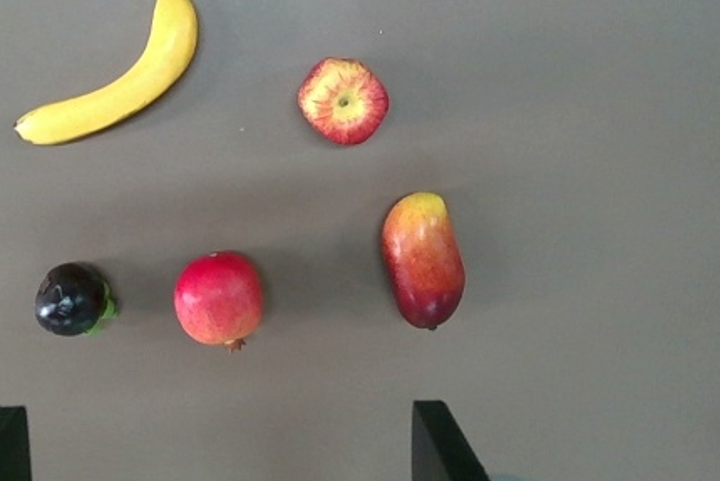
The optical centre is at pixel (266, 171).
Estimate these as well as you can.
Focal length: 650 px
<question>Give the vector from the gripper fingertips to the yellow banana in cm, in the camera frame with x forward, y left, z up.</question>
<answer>36.9, 10.3, 13.6</answer>
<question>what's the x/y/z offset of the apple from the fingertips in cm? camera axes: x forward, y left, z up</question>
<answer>34.3, -7.0, 11.7</answer>
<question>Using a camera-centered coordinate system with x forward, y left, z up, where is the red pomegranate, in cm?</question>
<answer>54.1, 3.9, -10.6</answer>
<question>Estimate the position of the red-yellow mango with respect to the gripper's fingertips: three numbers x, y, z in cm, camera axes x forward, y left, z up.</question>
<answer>38.2, -14.3, -1.3</answer>
